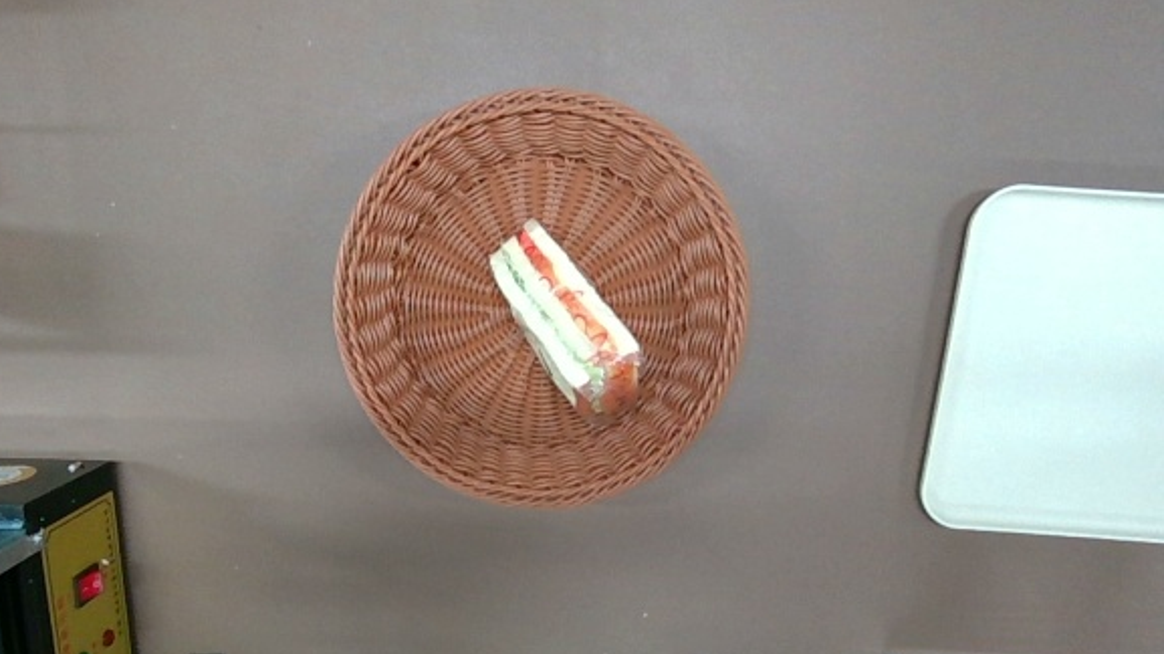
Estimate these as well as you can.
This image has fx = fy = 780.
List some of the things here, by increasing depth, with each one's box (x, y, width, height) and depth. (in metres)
- wrapped sandwich: [490, 220, 152, 200], 0.487 m
- brown wicker basket: [335, 91, 413, 416], 0.605 m
- white tray: [922, 186, 242, 355], 0.609 m

